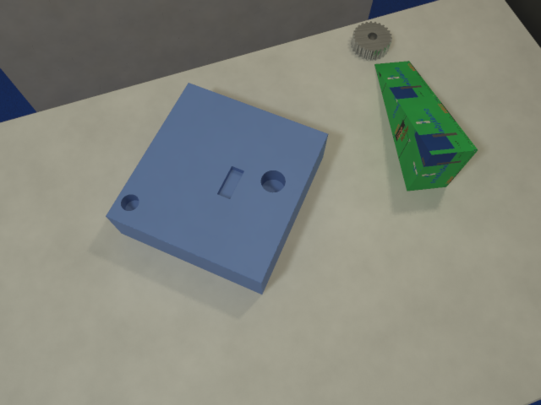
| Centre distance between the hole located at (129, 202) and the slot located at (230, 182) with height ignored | 0.11 m |
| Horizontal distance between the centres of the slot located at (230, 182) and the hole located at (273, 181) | 0.05 m |
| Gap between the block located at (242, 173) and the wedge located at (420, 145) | 0.10 m |
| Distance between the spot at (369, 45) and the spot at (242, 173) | 0.27 m |
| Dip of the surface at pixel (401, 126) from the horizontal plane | 90 deg |
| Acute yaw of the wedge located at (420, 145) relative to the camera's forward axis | 7 deg |
